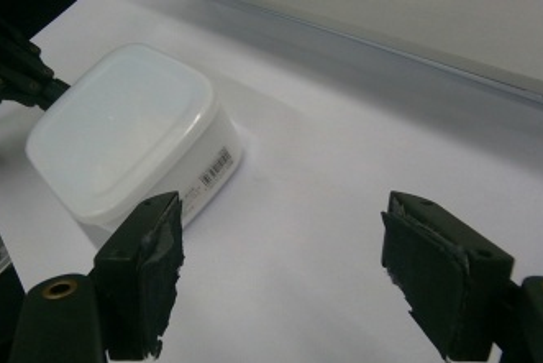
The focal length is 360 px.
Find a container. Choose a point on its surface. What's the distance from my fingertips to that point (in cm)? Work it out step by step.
Where the fingertips would meet: at (281, 217), depth ≈ 11.2 cm
Container: at (135, 140), depth ≈ 20.8 cm
Ahead = object depth - fingertip depth = 20.8 - 11.2 = 9.6 cm
Right of the fingertips ≈ -7.8 cm
Down from the fingertips ≈ -3.9 cm
Distance = √(ahead² + right² + down²) = √(9.6² + (-7.8)² + (-3.9)²) = 13.0 cm
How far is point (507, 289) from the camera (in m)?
0.067
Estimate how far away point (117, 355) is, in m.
0.073
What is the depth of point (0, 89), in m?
0.253
